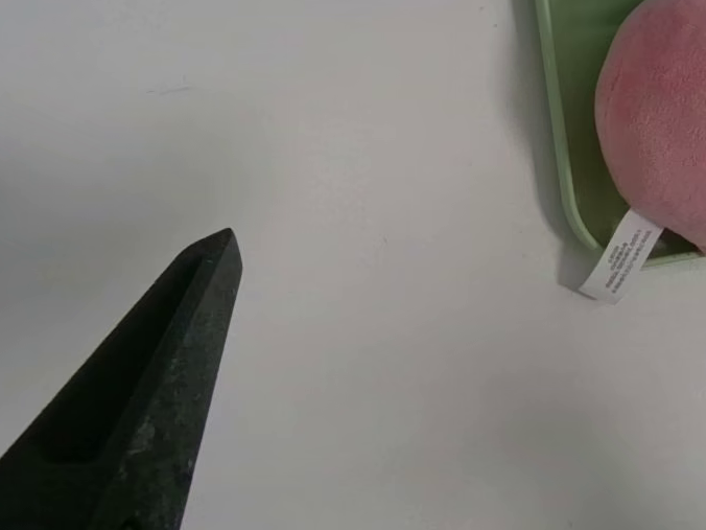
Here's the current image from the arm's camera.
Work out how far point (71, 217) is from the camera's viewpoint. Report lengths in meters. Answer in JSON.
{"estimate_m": 0.262}
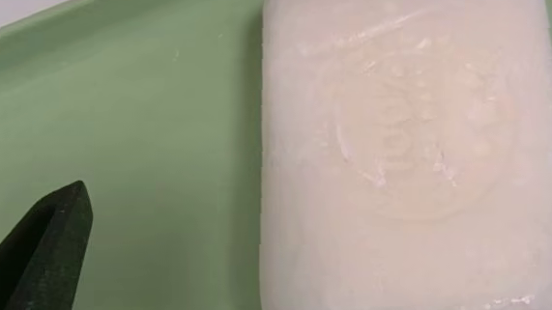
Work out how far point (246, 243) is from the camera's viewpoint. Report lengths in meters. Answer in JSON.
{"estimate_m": 0.147}
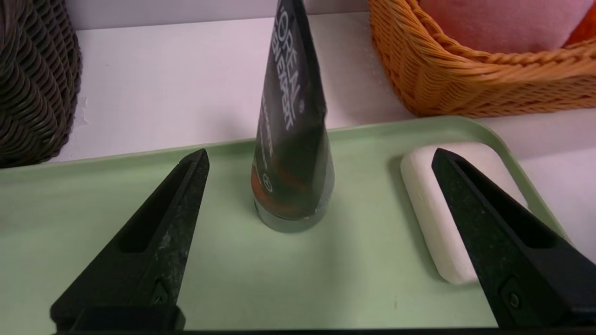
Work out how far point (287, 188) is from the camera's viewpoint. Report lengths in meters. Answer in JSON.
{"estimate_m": 0.128}
